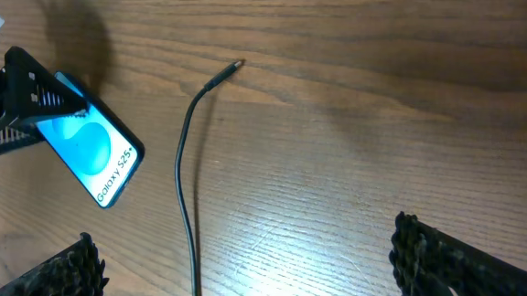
What's the horizontal offset of the phone from the tool tip in this view, in cm? Roughly is fine. Use a full sentence.
=> The side offset from the fingertips to the phone works out to 14 cm to the left.
How much approach distance remains between the fingertips and the phone, in cm? Roughly is fine. Use a full sentence.
=> Along the tool axis, the phone sits beyond the tool tip by 20 cm.
